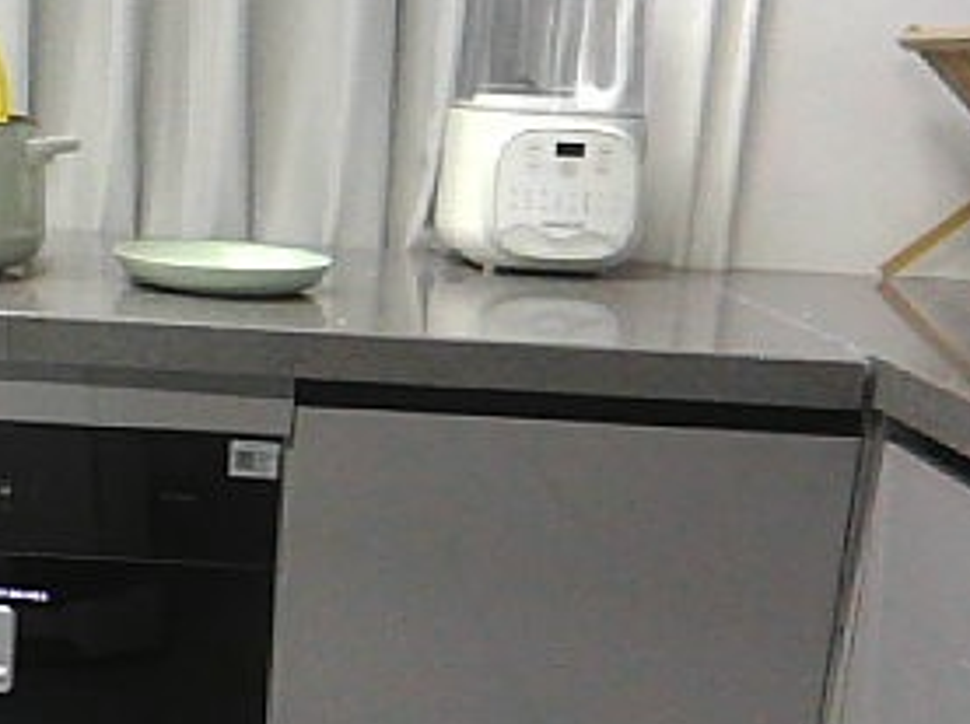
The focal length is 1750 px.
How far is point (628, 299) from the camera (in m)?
1.671
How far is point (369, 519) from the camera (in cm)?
141.6
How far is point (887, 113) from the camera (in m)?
1.972
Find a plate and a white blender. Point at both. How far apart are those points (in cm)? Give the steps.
Plate: pixel (169, 264), depth ≈ 150.5 cm
White blender: pixel (551, 106), depth ≈ 177.7 cm
Gap across the image ≈ 41.7 cm
Depth gap = 177.7 - 150.5 = 27.2 cm
Total distance = √(gap across the image² + depth gap²) = √(41.7² + 27.2²) = 49.8 cm
